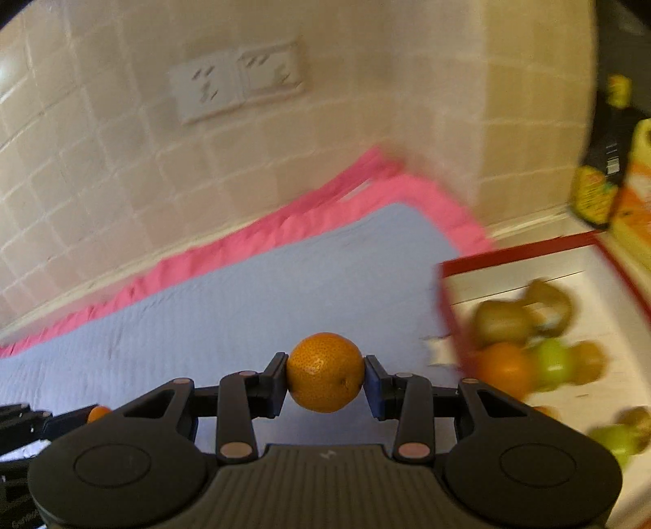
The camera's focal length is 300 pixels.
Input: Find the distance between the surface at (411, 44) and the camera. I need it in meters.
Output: 0.306
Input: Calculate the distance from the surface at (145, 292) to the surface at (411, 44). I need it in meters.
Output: 0.538
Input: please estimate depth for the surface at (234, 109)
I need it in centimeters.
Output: 35.5
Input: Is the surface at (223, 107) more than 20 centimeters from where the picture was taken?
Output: Yes.
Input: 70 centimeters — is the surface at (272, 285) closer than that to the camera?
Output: Yes.
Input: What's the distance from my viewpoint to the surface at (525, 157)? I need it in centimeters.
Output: 31.5
